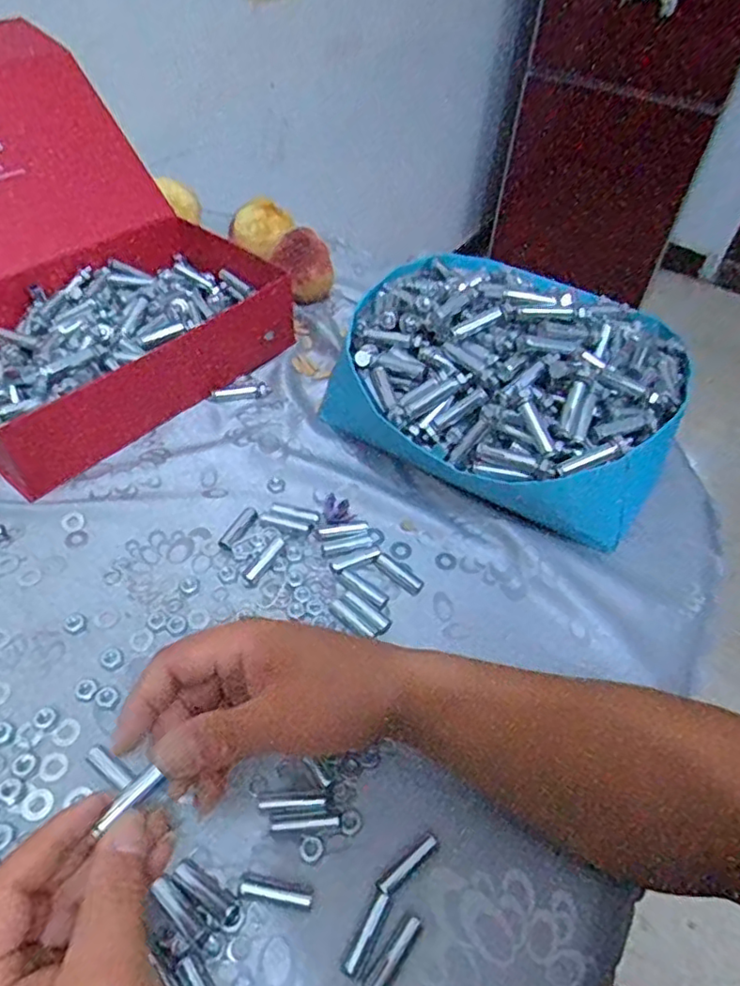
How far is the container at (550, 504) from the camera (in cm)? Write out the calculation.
Edges: (353, 316), (664, 465)
Actual size ≈ 29.5 cm
Size in pixels = sqrt((664 - 353)^2 + (465 - 316)^2) = 345 px
Focal length ≈ 620 px
Depth = focal length * actual size / size in pixels = 620 * 29.5 / 345 = 53.0 cm
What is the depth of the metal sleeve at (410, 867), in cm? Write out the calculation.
Edges: (380, 892), (436, 839)
Actual size ≈ 4.2 cm
Size in pixels = sqrt((436 - 380)^2 + (892 - 839)^2) = 77 px
Depth = focal length * actual size / size in pixels = 620 * 4.2 / 77 = 33.8 cm
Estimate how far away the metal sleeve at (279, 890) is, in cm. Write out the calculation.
Edges: (238, 884), (312, 900)
Actual size ≈ 4.0 cm
Size in pixels = sqrt((312 - 238)^2 + (900 - 884)^2) = 76 px
Depth = focal length * actual size / size in pixels = 620 * 4.0 / 76 = 32.6 cm
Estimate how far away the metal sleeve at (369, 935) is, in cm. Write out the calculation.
Edges: (386, 894), (347, 976)
Actual size ≈ 4.7 cm
Size in pixels = sqrt((386 - 347)^2 + (976 - 894)^2) = 91 px
Depth = focal length * actual size / size in pixels = 620 * 4.7 / 91 = 32.0 cm
